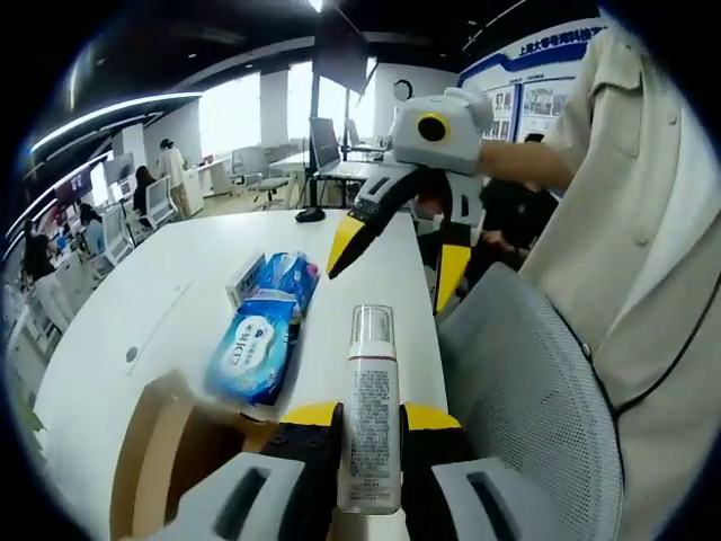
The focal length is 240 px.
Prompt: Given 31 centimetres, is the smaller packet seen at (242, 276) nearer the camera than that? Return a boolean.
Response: false

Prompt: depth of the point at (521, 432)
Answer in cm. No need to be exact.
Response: approx. 21 centimetres

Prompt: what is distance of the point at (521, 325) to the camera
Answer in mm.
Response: approx. 262 millimetres

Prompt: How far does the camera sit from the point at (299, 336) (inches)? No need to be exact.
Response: approx. 15 inches

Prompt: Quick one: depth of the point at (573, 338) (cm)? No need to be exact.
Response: approx. 19 centimetres

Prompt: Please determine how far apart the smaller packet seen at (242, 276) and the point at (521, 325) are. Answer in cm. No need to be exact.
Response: approx. 45 centimetres

